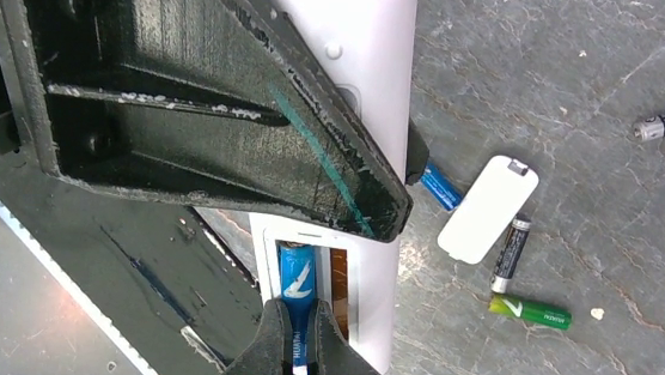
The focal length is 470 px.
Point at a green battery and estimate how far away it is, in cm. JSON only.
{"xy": [510, 306], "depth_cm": 25.9}
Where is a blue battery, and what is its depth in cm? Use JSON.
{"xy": [298, 258], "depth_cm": 13.4}
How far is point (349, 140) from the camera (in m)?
0.095
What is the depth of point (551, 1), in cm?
21.8
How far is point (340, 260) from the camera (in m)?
0.134
